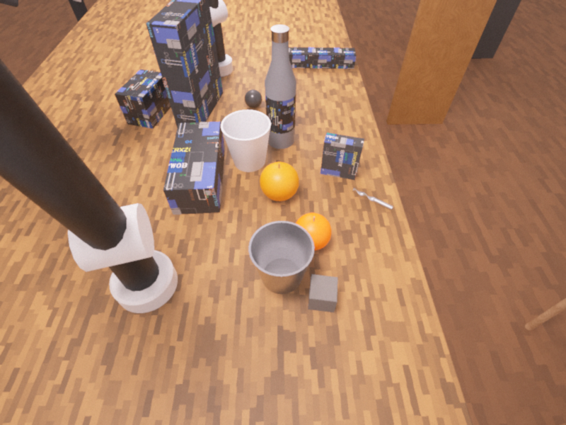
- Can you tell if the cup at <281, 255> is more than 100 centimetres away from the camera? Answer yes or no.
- no
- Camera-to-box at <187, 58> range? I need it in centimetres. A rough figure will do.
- 64 centimetres
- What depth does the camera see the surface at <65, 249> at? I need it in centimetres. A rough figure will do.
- 55 centimetres
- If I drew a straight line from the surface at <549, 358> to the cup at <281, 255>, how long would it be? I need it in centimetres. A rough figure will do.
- 144 centimetres
